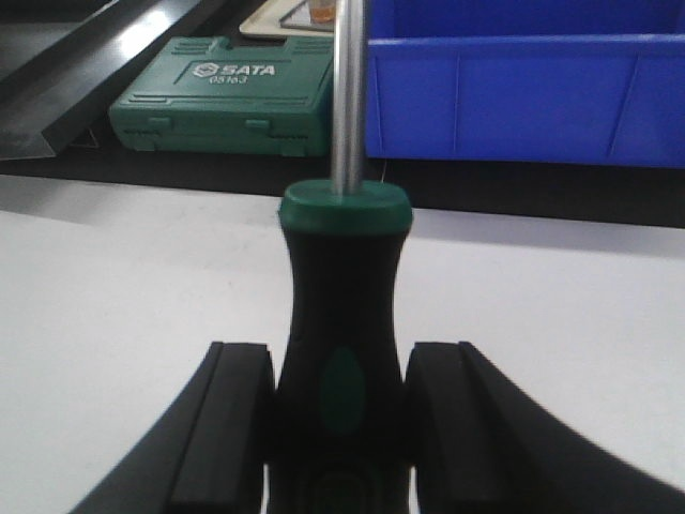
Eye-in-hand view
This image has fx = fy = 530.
distance camera to the surface at x=116, y=92:
87.9 centimeters
est. distance the surface at x=568, y=223 to the surface at x=371, y=109:
29.4 centimeters
which nearer the surface at x=604, y=212 or the surface at x=179, y=408:
The surface at x=179, y=408
the surface at x=371, y=109 distance from viewpoint:
70.3 centimeters
3D distance between the surface at x=179, y=408 and the surface at x=573, y=343:
54.3 centimeters
the surface at x=568, y=223 distance to camera:
68.3 centimeters
deeper of the surface at x=573, y=343 and the surface at x=630, y=220:
The surface at x=630, y=220
